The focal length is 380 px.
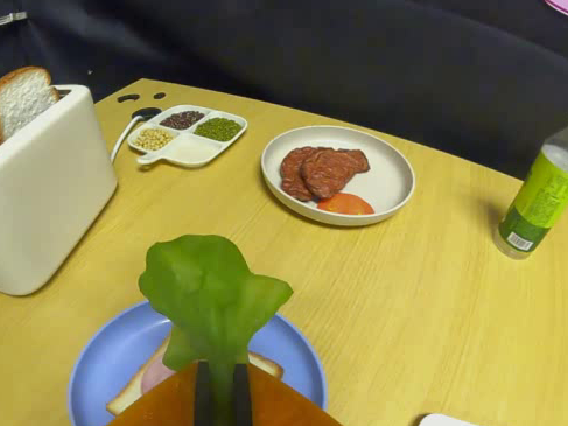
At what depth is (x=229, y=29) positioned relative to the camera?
0.65m

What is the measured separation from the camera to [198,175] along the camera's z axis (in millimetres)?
522

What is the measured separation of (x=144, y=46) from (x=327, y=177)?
0.60m

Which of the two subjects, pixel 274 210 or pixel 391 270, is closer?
pixel 391 270

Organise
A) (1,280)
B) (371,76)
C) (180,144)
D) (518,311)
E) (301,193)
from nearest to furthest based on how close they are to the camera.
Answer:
1. (1,280)
2. (518,311)
3. (301,193)
4. (180,144)
5. (371,76)

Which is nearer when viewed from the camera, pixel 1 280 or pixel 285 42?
pixel 1 280

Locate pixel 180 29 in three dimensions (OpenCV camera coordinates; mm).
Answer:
(-201, -440, 689)

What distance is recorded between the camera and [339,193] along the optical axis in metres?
0.50

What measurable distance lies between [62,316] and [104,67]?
0.79m

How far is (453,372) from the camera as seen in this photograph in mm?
317

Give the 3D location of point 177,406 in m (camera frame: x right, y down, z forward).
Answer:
(-0.032, 0.071, 0.104)

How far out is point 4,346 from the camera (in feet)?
0.95

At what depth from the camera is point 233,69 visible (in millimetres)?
720

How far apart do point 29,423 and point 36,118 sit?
1.098ft

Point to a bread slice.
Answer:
(130, 393)

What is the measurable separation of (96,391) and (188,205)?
0.933ft

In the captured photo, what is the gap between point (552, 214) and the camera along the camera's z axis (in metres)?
0.37

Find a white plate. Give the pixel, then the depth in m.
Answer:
(337, 176), 0.500 m

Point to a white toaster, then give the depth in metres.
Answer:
(13, 193), 0.278 metres

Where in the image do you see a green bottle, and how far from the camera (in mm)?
(545,189), 361 mm

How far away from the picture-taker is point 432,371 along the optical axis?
1.046 feet
